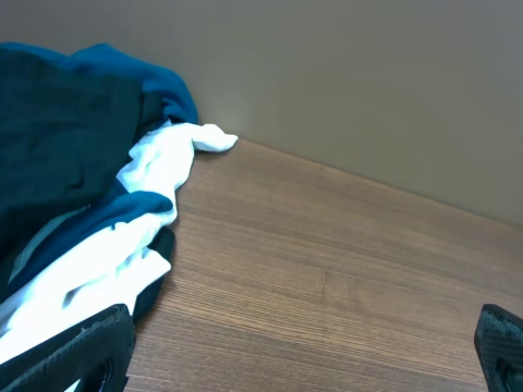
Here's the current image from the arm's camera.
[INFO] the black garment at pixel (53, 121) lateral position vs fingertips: left 252 mm
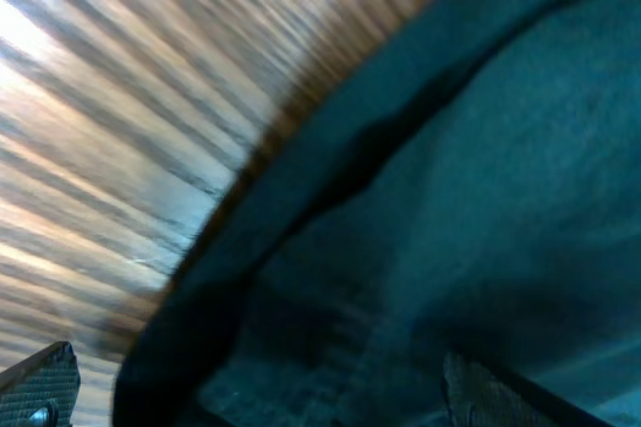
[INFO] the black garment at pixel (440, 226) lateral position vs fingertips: right 41 mm
